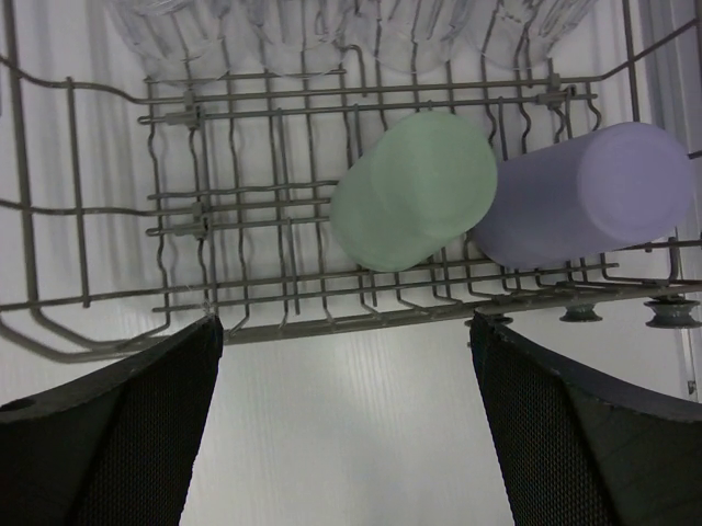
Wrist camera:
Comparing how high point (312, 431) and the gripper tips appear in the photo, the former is lower.
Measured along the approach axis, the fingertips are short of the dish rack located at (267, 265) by 13 cm.
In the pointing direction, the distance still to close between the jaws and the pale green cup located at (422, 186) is 7 cm.
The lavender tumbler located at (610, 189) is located 15 cm from the end effector's fingertips.
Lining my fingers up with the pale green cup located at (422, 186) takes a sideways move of 4 cm right.
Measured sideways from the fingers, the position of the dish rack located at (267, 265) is 6 cm left.
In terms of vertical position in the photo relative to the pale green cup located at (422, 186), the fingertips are further down.
